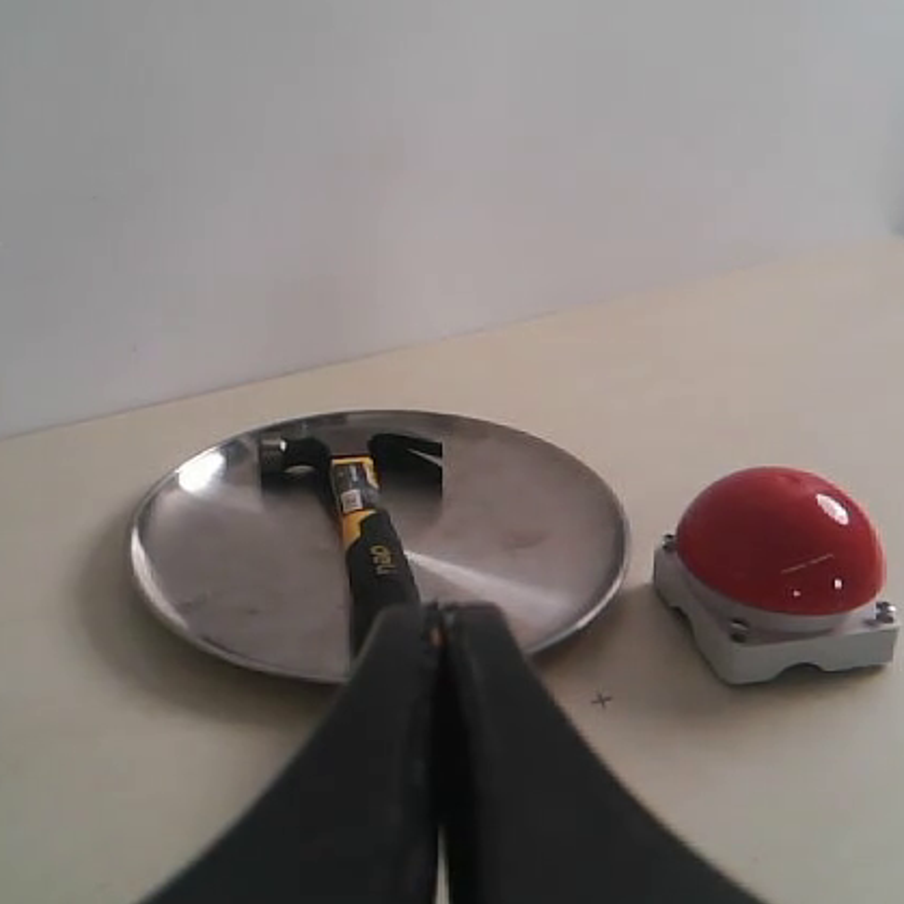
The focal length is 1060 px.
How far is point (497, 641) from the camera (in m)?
0.105
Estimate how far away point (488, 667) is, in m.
0.099
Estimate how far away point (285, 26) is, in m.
0.674
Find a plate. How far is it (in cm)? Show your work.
Pixel: (225, 555)
Edges: (135, 578), (619, 504)
Apparent span = √((619 − 135)² + (578 − 504)²) = 490 px
Real span ≈ 25.8 cm
Distance from the camera = focal length × real span / apparent span = 1060 × 25.8 / 490 = 55.8 cm
